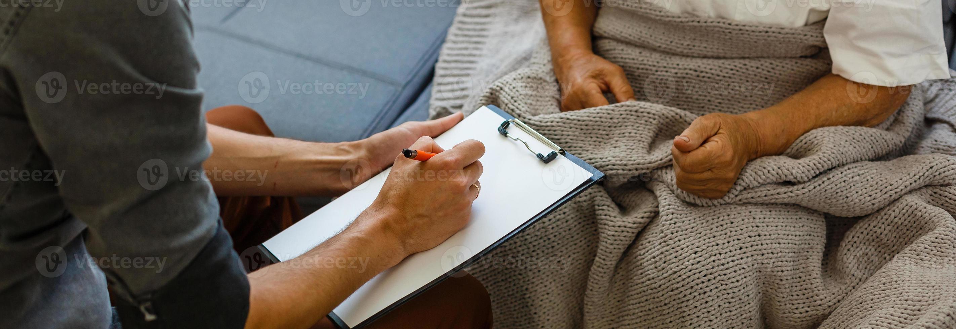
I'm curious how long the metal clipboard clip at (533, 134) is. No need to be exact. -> It's about 108 mm long.
